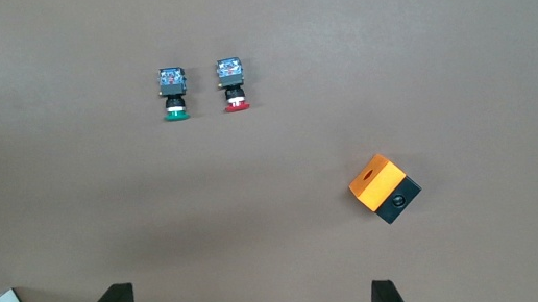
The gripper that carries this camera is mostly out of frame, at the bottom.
[INFO] the cube at pixel (383, 186) L/R of the gripper: right
[INFO] remaining stroke from fingertips to the cube at pixel (383, 186) (inches): 16.3
